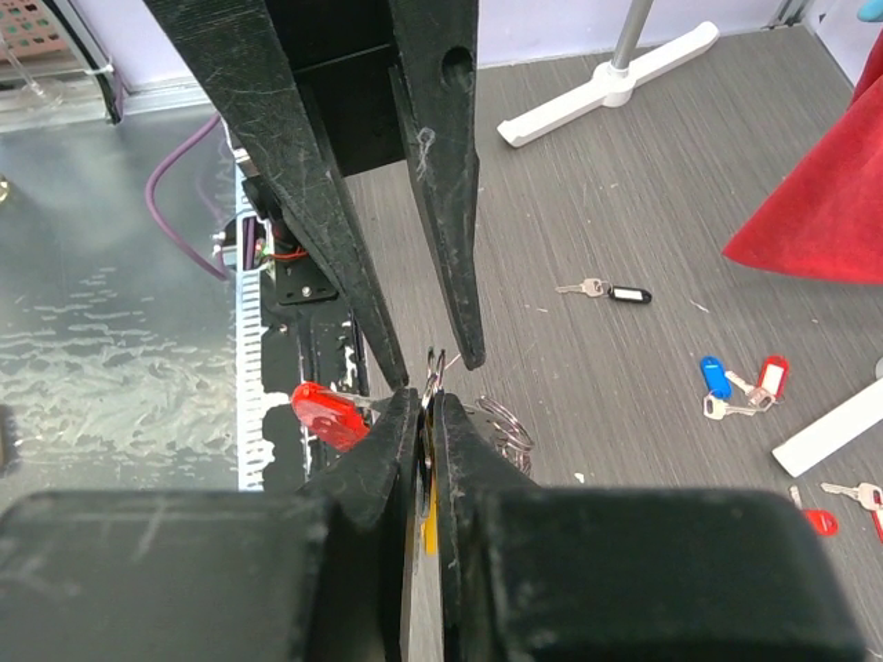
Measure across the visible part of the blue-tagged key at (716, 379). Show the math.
Physical size ~ 4.7 cm
Edges: (708, 355), (723, 399)
Apparent size = sqrt((723 - 708)**2 + (399 - 355)**2) = 46 px
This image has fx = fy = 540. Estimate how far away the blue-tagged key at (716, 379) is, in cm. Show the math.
Depth = focal length * physical size / apparent size = 540 * 4.7 / 46 = 55.2 cm
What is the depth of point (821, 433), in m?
0.508
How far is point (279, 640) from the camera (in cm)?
3.5
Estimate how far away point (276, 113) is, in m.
0.120
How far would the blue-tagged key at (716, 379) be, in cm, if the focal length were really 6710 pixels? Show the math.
Depth = focal length * physical size / apparent size = 6710 * 4.7 / 46 = 685.6 cm
